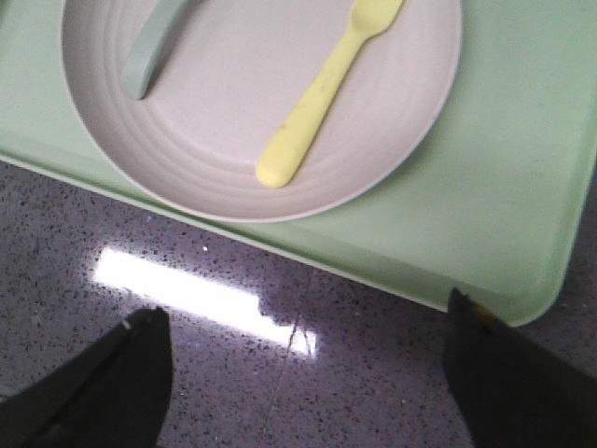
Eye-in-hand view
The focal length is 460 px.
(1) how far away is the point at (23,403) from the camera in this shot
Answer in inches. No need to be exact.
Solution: approximately 3 inches
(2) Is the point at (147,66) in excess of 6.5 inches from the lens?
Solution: yes
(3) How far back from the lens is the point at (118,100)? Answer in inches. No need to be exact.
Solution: approximately 11 inches
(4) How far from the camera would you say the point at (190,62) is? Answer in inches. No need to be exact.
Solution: approximately 11 inches
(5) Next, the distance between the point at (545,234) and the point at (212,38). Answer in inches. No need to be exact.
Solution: approximately 9 inches
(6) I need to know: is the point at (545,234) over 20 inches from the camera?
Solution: no
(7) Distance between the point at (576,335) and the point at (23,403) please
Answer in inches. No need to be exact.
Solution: approximately 11 inches
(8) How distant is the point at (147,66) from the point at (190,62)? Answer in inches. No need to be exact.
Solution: approximately 1 inch
